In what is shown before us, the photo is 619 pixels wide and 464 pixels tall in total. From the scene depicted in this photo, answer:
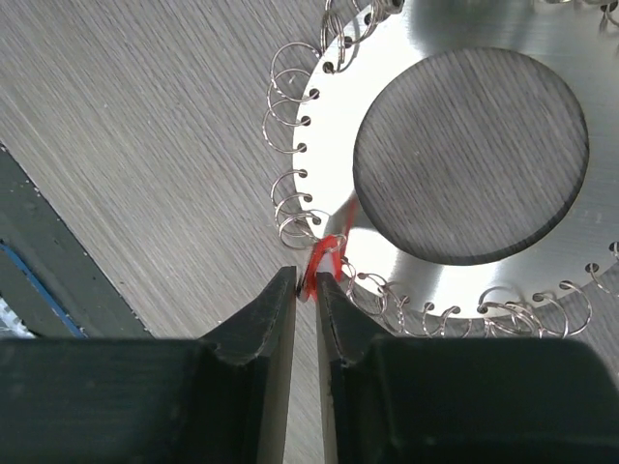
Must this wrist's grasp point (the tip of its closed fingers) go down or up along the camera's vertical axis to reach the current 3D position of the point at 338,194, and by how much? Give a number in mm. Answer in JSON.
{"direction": "up", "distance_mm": 34}

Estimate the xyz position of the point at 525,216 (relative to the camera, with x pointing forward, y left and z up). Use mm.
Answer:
(151, -86, 6)

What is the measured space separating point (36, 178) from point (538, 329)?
28.3 cm

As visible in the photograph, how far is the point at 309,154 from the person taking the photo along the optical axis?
0.167 meters

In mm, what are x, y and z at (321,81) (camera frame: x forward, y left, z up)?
(153, -4, 61)

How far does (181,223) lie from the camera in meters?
0.206

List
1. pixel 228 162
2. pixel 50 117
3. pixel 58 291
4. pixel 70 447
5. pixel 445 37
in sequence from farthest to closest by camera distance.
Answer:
pixel 58 291, pixel 50 117, pixel 228 162, pixel 445 37, pixel 70 447

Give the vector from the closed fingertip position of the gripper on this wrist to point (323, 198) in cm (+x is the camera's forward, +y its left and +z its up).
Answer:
(2.4, -0.9, 3.3)

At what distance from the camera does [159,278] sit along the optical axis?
0.227m

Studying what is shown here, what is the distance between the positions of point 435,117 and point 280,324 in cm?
10.4

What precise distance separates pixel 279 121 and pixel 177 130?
54mm

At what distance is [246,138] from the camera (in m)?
0.175

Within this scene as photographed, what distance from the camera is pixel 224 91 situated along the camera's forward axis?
0.554 ft

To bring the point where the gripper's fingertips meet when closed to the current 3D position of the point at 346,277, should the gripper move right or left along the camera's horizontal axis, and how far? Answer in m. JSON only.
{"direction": "right", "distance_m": 0.020}

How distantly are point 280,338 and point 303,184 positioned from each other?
98 millimetres

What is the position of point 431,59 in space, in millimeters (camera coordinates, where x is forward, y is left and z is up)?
(140, -45, 64)

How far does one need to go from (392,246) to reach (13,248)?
0.256 metres

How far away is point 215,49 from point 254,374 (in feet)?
0.500

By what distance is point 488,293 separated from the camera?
0.550 feet

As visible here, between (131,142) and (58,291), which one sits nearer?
(131,142)

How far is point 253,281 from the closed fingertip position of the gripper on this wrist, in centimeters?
6.4

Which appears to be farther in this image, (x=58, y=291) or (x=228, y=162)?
(x=58, y=291)

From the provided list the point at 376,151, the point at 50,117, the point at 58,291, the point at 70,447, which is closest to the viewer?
the point at 70,447

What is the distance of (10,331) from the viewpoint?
0.300 meters

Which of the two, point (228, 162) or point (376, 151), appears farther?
point (228, 162)

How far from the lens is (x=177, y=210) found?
0.665 ft

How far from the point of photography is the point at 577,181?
0.462 ft
